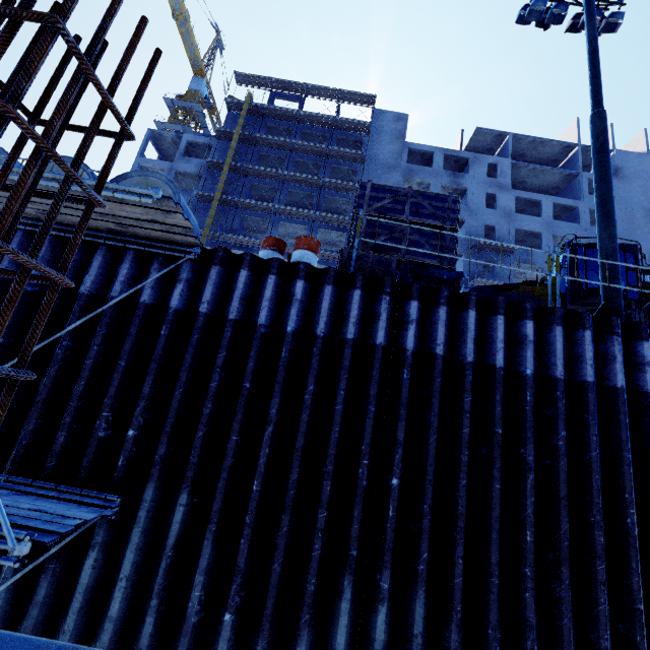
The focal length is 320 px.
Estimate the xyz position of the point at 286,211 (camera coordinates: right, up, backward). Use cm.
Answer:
(-379, 1126, -3231)

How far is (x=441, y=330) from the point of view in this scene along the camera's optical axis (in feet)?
18.0

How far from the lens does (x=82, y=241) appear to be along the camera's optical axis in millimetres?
5734

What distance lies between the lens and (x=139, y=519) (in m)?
4.56

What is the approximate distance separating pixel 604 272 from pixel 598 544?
16.9 feet

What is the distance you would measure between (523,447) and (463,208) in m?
34.4

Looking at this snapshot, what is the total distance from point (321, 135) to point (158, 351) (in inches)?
1481

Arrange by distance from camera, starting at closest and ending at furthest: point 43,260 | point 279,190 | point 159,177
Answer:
point 43,260 < point 159,177 < point 279,190

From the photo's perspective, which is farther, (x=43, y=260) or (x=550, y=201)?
(x=550, y=201)

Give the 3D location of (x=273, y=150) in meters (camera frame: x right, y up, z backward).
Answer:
(-5.59, 18.99, -35.44)

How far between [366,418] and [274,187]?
33911mm

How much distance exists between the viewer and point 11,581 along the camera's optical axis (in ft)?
13.9

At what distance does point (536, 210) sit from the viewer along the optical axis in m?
37.2

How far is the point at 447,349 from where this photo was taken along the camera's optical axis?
5492 mm

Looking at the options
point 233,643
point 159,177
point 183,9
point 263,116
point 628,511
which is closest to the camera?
point 233,643

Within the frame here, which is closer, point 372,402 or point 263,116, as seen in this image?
point 372,402

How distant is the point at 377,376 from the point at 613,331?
4.19 m

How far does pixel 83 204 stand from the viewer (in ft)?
4.93

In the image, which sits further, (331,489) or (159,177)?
(159,177)

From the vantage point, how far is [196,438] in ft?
16.0

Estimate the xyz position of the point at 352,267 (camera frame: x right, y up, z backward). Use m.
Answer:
(0.52, 1.06, -6.03)

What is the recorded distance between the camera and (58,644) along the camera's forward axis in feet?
3.19

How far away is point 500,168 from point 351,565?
42.1 meters
